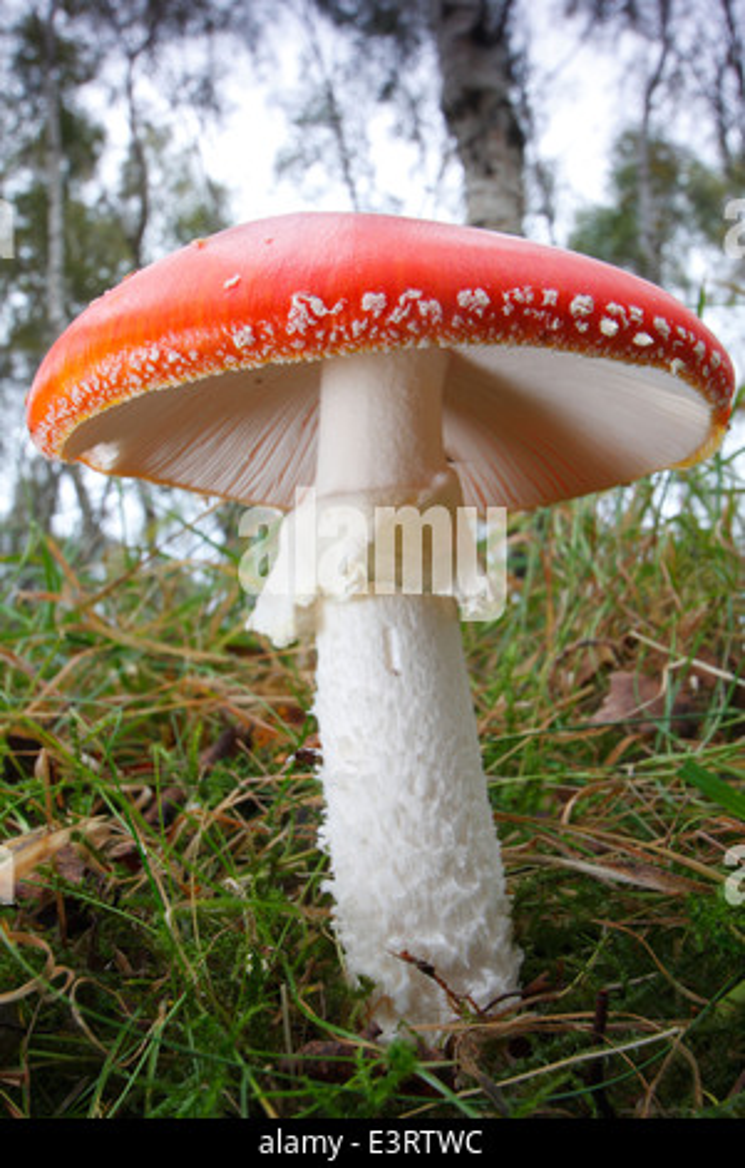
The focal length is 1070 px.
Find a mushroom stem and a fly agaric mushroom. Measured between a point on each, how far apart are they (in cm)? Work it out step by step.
Mushroom stem: at (406, 729), depth ≈ 21.9 cm
Fly agaric mushroom: at (386, 431), depth ≈ 21.9 cm
Difference across the image ≈ 6.1 cm
Depth difference = 21.9 - 21.9 = 0.0 cm
Distance = √(difference across the image² + depth difference²) = √(6.1² + 0.0²) = 6.1 cm
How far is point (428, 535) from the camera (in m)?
0.222
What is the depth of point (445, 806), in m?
0.219
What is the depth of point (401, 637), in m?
0.222
